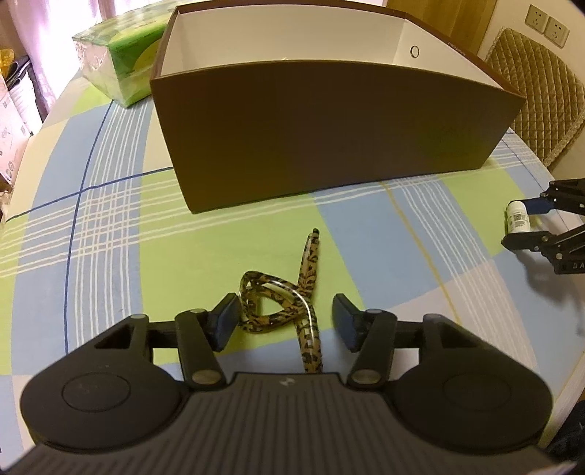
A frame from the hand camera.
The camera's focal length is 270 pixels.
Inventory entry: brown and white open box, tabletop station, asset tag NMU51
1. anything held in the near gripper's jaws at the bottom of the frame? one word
Nothing
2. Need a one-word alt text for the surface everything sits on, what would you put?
Tablecloth
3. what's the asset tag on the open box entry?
It's NMU51
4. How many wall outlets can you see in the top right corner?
There are two outlets.
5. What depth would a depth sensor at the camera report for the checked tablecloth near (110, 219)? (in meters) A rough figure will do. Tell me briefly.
Around 0.20m.
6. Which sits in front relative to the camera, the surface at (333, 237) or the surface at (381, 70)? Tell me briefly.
That would be the surface at (381, 70).
